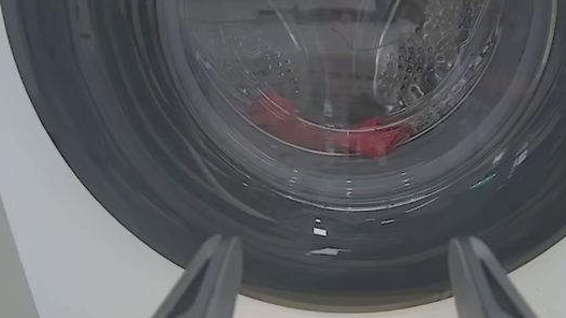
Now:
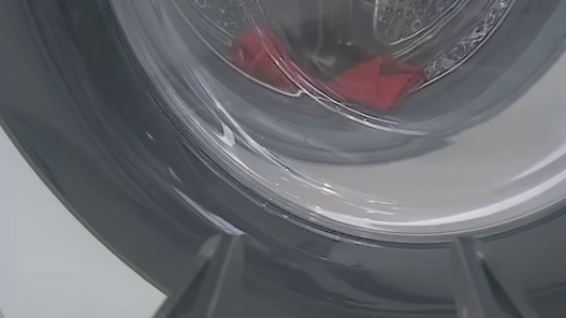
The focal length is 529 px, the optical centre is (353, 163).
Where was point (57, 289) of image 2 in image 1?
[94, 309]
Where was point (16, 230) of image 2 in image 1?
[66, 255]
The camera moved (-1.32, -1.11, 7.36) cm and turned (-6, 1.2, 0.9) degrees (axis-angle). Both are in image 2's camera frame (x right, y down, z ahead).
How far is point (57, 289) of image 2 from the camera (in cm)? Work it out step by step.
Same point in image 1: (94, 309)
Lens distortion: small
With the camera's turn undone = (94, 309) rotated by (6, -1.2, -0.9) degrees = (88, 256)
Shift in y = 256 − 289 = -33 px
Pixels from centre = 256 − 163 = 93 px
Depth = (focal length × move down − pixels from centre × move ahead) ÷ shift = (529 × (-1.11) − 93 × 7.36) ÷ (-33) = (-587.19 − 684.48) ÷ (-33) = -1271.67 ÷ (-33) = 38.5 cm
